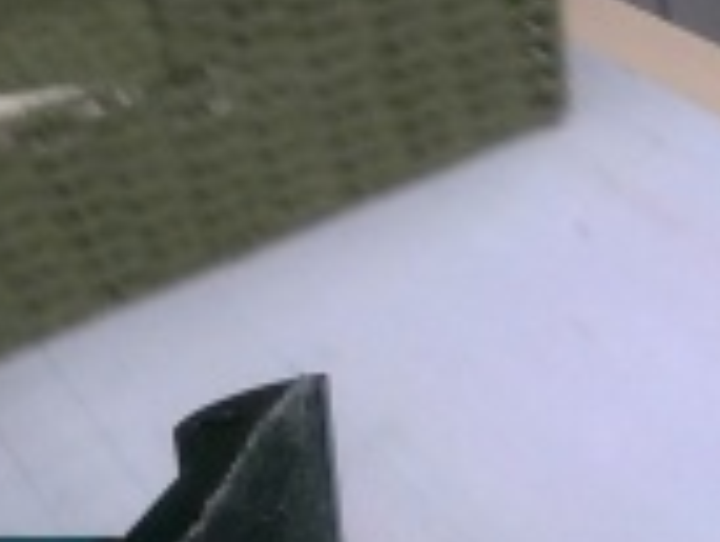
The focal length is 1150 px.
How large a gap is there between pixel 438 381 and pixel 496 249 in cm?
7.1

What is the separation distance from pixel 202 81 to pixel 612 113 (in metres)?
0.171

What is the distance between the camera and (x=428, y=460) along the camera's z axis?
1.067 feet

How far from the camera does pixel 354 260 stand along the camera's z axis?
412 mm

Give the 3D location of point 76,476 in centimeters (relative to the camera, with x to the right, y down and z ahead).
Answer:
(-7.9, 5.9, 34.6)

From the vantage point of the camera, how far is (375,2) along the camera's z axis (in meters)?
0.408

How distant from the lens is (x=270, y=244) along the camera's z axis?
0.427m

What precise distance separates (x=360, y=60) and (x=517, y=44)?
6.7 centimetres

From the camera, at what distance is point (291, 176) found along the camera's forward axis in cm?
41.9

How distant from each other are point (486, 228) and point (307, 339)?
0.081 m

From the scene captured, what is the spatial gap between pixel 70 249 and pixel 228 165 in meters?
0.057

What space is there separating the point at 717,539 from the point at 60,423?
0.654 feet

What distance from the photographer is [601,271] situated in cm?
38.4

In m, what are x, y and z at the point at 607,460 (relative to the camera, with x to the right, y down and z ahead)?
(0.069, 0.053, 0.313)

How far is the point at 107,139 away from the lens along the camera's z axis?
38.5cm

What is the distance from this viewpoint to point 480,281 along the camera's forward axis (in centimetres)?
39.1

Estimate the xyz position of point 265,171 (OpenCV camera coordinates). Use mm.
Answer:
(-30, -33, 414)

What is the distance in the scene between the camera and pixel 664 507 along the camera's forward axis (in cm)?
29.4
